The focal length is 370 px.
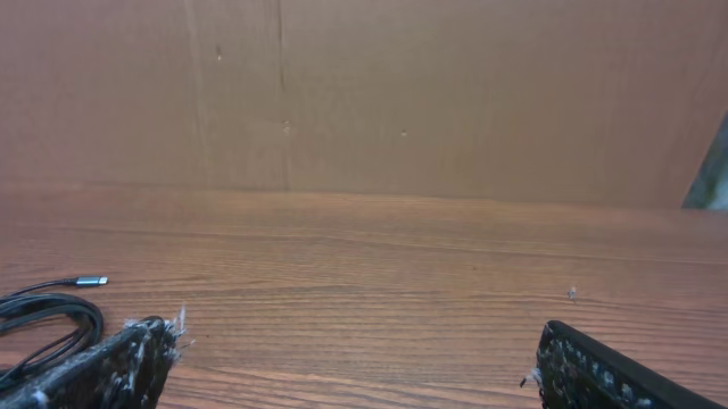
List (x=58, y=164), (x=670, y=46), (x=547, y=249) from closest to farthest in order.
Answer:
(x=547, y=249) < (x=670, y=46) < (x=58, y=164)

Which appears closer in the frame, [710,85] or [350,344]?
[350,344]

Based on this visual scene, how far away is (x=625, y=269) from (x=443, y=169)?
0.290m

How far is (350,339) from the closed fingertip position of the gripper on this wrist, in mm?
265

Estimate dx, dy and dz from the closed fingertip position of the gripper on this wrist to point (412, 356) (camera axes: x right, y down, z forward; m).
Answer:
(0.046, 0.101, 0.232)

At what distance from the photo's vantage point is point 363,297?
0.398 m

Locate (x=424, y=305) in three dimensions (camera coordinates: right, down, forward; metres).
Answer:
(0.068, 0.108, 0.388)

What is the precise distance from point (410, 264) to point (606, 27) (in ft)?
1.450

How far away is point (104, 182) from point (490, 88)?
0.695 meters

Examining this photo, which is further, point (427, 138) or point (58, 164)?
point (58, 164)

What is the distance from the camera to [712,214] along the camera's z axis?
23.77 inches

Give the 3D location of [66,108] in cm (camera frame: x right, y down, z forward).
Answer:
(-49.9, -16.1, 62.0)

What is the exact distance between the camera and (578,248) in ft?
1.632

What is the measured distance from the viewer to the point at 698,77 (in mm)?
541

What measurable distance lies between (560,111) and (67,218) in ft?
2.519

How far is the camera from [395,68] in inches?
22.20

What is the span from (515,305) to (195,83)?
0.563 metres

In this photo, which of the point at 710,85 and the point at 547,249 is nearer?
the point at 547,249

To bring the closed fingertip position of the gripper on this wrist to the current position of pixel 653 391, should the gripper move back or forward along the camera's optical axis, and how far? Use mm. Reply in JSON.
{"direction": "back", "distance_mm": 34}

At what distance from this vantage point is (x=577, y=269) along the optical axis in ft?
1.476

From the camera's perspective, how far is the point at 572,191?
62.6 centimetres

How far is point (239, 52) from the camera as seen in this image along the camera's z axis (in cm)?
56.8

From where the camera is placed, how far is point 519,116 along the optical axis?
581 millimetres

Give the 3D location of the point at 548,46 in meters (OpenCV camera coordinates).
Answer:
(0.276, -0.230, 0.537)

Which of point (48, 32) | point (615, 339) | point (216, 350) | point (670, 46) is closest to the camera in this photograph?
point (216, 350)

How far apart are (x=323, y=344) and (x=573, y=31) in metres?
0.543

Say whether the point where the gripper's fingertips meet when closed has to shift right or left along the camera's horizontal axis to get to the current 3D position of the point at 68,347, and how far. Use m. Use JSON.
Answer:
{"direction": "left", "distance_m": 0.249}
